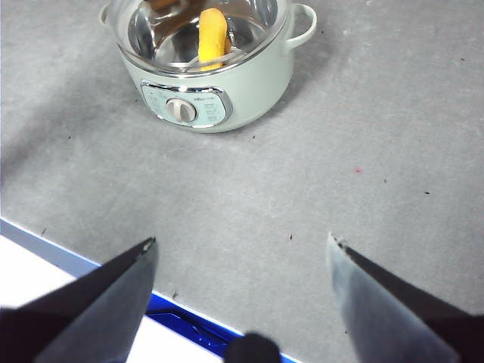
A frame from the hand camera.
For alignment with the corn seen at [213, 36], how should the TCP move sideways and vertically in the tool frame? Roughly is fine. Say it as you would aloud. Left: five centimetres and up: nine centimetres.
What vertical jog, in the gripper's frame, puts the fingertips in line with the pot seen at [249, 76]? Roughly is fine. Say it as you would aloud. Up: four centimetres.
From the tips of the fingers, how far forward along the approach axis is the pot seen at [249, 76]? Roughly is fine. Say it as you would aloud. Thirty-three centimetres.
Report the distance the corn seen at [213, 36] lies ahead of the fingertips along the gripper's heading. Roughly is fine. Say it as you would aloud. Forty-two centimetres.
